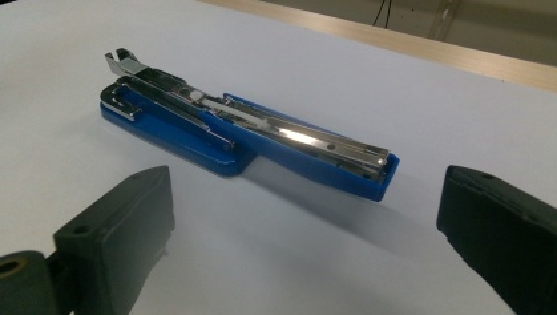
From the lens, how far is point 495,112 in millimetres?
220

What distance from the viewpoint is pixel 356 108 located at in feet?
0.739

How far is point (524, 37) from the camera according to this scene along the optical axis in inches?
42.89

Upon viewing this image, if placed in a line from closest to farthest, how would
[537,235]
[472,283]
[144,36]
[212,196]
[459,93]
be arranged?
[537,235], [472,283], [212,196], [459,93], [144,36]

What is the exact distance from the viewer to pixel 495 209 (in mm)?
70

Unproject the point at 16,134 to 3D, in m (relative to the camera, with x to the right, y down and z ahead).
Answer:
(-0.190, -0.016, 0.208)

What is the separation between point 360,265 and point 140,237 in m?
0.107

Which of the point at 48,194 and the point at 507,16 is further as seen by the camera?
the point at 507,16

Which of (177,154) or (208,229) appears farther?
(177,154)

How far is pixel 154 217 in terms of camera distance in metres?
0.076

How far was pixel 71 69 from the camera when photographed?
0.271m

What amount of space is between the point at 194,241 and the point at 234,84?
0.483ft

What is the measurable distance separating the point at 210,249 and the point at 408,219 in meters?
0.106

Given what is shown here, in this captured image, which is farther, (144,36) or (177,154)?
(144,36)

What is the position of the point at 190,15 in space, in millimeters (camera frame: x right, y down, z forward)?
(-109, -177, 358)

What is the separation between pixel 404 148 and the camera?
7.67 inches

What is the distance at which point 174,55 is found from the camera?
0.288 metres

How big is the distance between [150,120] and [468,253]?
0.194 m

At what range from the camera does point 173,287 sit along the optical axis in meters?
0.133

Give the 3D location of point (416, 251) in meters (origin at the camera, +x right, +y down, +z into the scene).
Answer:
(0.069, 0.047, 0.144)

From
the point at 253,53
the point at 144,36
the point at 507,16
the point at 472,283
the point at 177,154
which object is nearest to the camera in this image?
the point at 472,283

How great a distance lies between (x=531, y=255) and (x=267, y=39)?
0.971 ft

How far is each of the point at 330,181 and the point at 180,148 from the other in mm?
99
